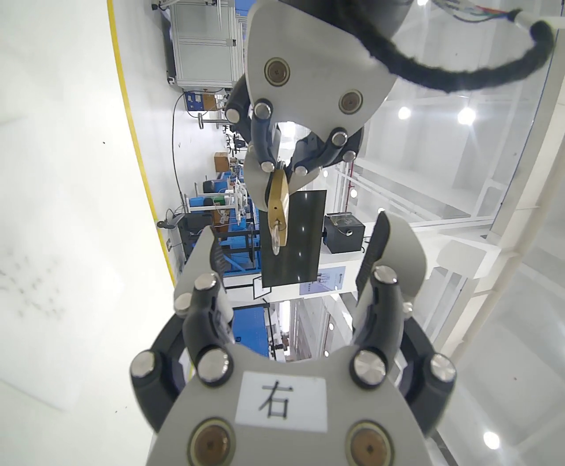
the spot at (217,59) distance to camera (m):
2.58
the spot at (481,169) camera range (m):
3.04
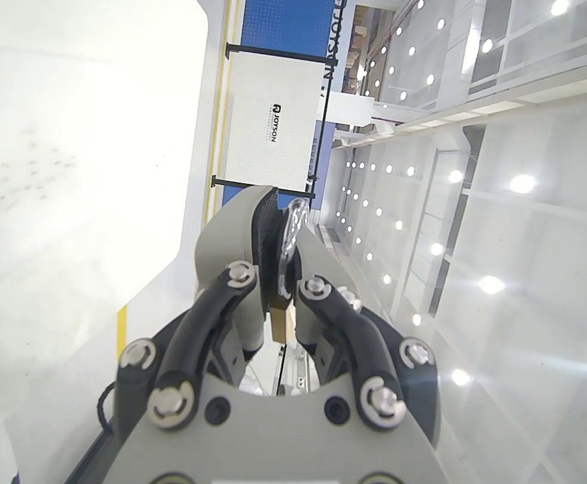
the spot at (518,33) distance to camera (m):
5.36
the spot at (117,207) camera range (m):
0.43
